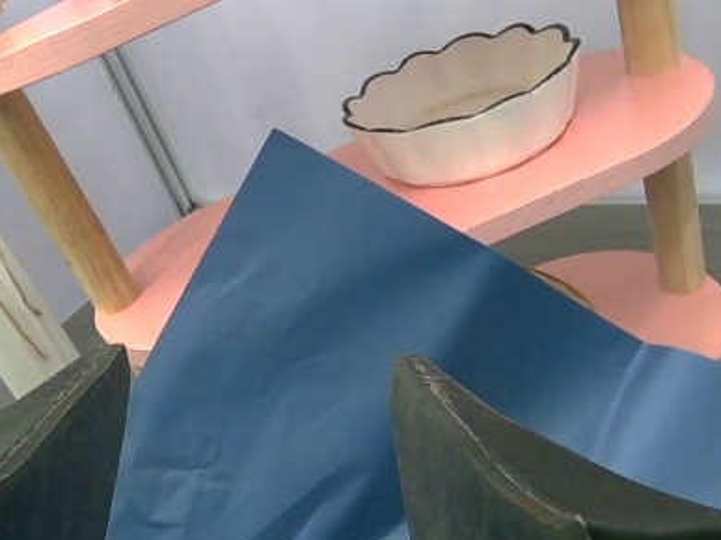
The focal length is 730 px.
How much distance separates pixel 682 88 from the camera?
43.4cm

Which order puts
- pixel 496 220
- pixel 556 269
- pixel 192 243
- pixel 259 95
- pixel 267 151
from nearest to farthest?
pixel 267 151, pixel 496 220, pixel 192 243, pixel 556 269, pixel 259 95

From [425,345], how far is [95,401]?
0.289 meters

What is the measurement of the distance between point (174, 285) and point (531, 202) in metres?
0.211

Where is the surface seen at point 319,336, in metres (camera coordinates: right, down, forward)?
(-0.022, 0.035, 0.382)

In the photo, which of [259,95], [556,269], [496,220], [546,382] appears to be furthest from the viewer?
[259,95]

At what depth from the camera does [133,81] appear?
1.011 metres

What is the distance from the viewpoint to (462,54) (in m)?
0.502

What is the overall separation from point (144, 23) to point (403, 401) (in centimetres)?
22.5

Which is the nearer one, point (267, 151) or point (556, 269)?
point (267, 151)

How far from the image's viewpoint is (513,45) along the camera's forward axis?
482mm

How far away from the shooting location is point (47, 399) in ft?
0.348

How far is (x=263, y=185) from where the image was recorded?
0.355 metres

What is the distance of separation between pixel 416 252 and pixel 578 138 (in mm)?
121

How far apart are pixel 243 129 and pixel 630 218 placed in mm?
509

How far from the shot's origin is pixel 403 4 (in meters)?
0.742

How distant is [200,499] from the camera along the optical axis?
1.277 feet

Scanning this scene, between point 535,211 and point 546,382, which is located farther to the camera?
point 546,382

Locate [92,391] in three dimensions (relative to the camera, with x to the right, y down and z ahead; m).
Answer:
(-0.044, 0.020, 0.116)

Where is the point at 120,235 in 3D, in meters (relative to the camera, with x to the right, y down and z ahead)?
(-0.349, -0.050, 1.030)

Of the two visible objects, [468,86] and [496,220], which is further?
[468,86]

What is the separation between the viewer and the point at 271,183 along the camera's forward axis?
35.6cm

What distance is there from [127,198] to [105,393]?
968 mm
